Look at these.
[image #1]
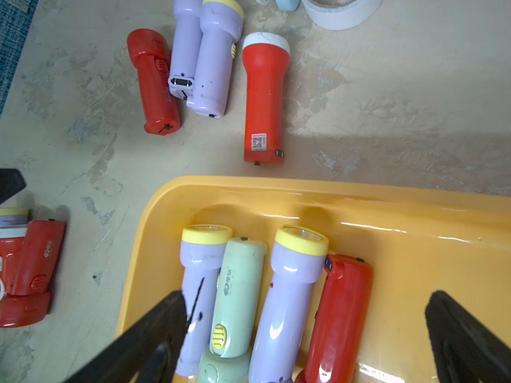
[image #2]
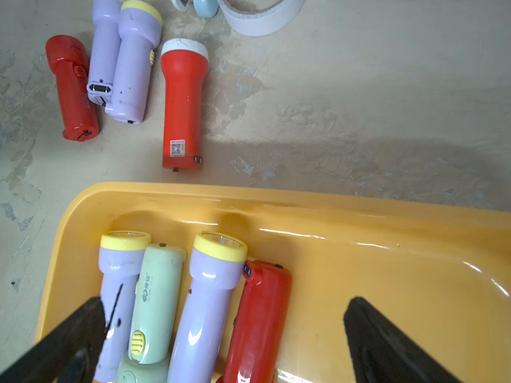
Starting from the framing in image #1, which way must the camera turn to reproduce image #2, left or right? Right
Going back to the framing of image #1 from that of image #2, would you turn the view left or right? Left
